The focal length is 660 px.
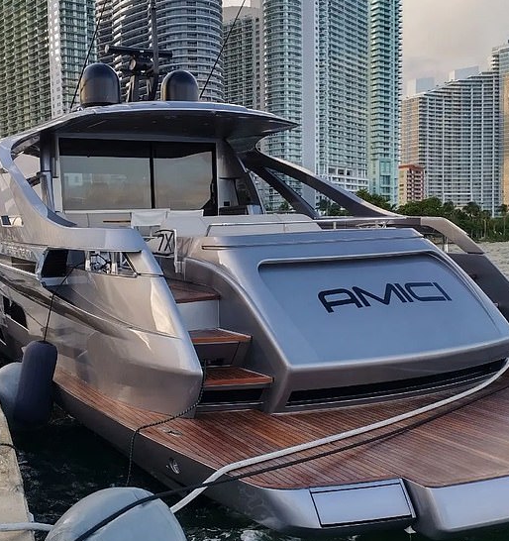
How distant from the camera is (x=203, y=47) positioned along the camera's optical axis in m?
8.80

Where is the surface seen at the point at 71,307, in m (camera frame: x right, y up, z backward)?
(-1.29, -0.26, -4.63)

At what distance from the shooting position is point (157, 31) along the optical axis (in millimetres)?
7372

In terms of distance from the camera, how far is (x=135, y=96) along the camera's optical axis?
7.49 meters

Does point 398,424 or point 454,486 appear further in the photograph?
point 398,424

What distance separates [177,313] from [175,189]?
3440mm

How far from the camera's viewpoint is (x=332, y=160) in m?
47.3

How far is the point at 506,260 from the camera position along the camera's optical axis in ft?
98.3

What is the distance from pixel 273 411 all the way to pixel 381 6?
162 ft

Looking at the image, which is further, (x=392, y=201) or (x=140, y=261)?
(x=392, y=201)

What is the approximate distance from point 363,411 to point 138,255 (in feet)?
5.25

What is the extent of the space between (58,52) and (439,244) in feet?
39.8

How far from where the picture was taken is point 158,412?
12.4 feet

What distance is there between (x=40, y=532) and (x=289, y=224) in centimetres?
282

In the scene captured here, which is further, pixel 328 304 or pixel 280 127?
pixel 280 127

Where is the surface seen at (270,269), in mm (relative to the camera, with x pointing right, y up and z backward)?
(100, 9, -4049)

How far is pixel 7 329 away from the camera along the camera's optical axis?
665 centimetres

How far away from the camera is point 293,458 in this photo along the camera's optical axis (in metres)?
3.15

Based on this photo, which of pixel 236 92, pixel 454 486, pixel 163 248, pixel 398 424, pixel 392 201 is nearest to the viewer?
pixel 454 486

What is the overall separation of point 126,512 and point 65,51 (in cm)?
1407

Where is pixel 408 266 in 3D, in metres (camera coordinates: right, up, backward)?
(1.04, 0.03, -4.46)

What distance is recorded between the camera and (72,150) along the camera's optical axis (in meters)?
6.29

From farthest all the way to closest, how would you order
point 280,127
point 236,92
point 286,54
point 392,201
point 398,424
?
point 392,201 > point 286,54 > point 236,92 > point 280,127 > point 398,424
